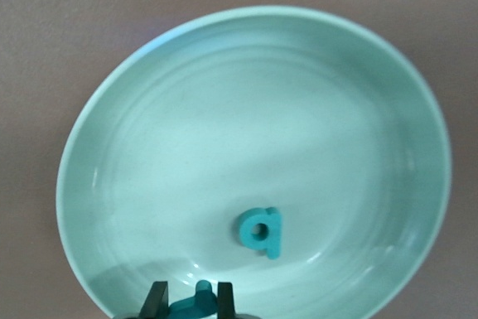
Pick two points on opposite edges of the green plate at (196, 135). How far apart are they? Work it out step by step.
Actual size ≈ 18.7 cm
Edge pixels: (65, 146), (449, 190)
Size in the image = √((449 - 65)² + (190 - 146)²) = 387 px
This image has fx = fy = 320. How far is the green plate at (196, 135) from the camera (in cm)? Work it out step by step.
Depth = focal length · actual size / size in the image = 320 · 18.7 / 387 = 15.5 cm
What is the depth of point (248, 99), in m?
0.160
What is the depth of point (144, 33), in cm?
14.9
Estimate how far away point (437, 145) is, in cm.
15.4
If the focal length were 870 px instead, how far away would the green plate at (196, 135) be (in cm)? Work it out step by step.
Depth = focal length · actual size / size in the image = 870 · 18.7 / 387 = 42.0 cm
